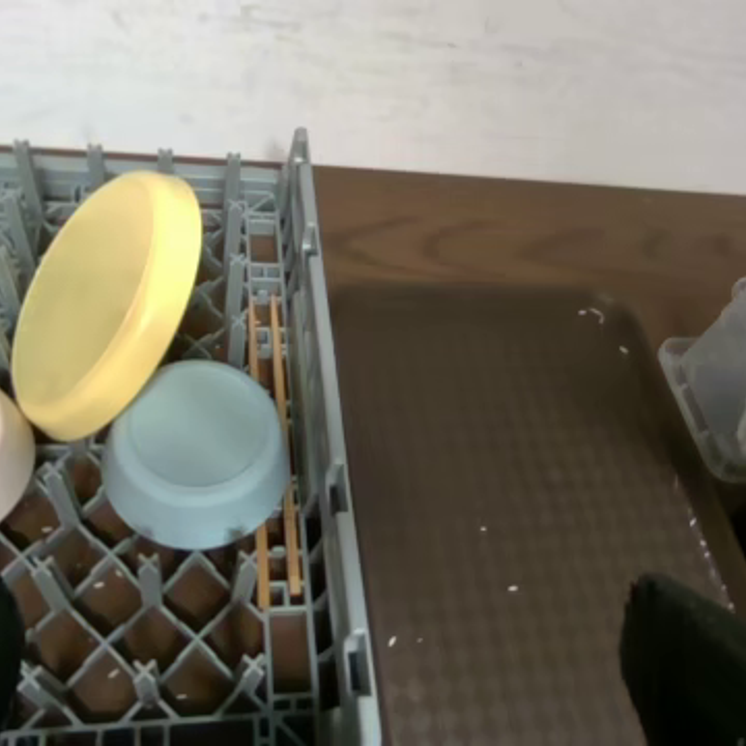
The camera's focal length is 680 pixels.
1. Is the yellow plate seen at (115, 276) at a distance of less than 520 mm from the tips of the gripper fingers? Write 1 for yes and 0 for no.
1
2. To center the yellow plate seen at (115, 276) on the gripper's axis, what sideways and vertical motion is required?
116 mm to the left / 51 mm down
